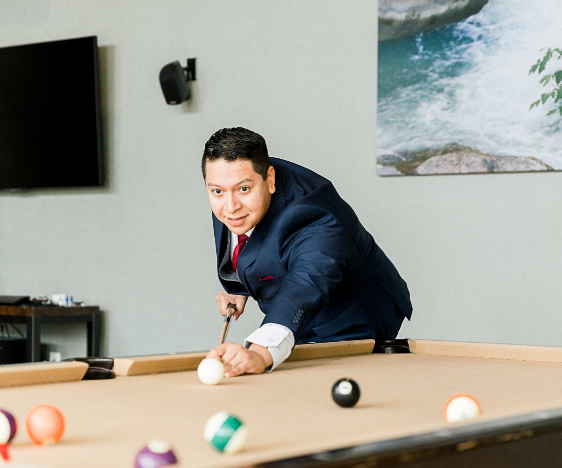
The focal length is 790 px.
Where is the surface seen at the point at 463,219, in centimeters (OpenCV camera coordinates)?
(83, -7, 358)

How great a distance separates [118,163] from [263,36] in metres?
1.18

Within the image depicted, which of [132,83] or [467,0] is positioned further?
[132,83]

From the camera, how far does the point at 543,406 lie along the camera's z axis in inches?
53.2

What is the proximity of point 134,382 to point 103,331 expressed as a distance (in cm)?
310

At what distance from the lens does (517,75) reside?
3377 mm

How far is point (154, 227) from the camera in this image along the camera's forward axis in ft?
14.9

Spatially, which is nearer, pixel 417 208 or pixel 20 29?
pixel 417 208

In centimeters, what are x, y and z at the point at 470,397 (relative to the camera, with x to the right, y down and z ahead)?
(31, 27, 129)

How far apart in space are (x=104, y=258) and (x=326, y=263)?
2.84 metres

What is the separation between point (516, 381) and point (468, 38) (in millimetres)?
2128

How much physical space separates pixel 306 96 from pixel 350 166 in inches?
18.0

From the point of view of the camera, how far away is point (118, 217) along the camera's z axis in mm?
4679

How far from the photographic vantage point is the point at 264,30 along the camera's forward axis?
418 cm

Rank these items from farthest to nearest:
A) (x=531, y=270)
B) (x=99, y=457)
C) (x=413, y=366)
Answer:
(x=531, y=270) → (x=413, y=366) → (x=99, y=457)

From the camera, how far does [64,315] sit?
4.50m

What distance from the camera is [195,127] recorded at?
4.41 meters

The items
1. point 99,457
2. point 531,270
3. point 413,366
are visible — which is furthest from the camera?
point 531,270

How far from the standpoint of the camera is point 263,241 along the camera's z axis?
2.37 m

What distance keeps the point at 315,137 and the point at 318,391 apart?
8.39ft

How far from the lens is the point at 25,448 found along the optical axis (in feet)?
3.50

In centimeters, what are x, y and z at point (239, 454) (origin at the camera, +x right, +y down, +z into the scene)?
(-5, 28, 100)

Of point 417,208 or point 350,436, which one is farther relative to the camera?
point 417,208
